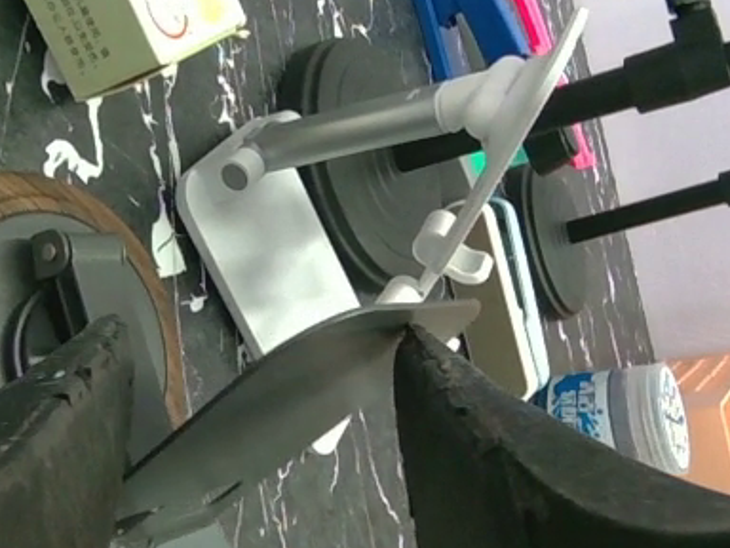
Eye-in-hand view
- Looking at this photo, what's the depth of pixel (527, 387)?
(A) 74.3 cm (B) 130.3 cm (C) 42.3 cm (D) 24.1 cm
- C
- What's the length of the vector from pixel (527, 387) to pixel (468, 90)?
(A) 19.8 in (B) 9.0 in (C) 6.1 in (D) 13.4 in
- B
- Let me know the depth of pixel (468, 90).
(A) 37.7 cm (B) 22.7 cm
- B
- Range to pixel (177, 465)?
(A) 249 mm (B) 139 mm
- B
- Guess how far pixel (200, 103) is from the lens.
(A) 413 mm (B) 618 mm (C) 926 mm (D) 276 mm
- D
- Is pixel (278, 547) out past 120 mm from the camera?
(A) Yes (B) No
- A
